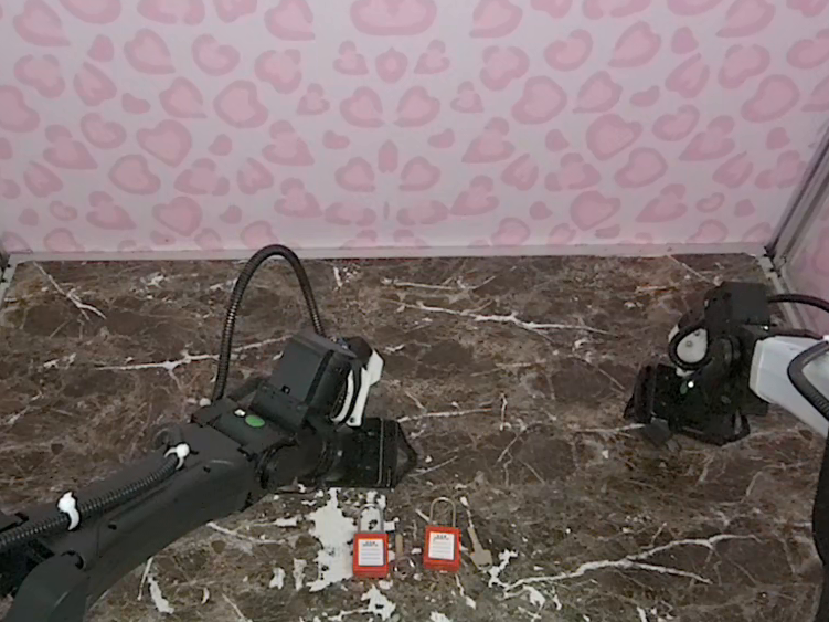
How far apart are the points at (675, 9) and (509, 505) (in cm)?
62.1
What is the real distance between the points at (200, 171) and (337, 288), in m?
0.253
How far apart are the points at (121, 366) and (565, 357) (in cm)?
59.5
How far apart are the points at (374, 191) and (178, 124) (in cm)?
28.8
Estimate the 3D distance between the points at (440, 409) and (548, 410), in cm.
13.7
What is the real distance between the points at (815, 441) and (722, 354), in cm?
34.0
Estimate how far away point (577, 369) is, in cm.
109.7
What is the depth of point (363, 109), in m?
1.085
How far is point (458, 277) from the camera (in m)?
1.204
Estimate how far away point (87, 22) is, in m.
0.987
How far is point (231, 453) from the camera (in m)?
0.610
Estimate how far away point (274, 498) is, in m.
0.975
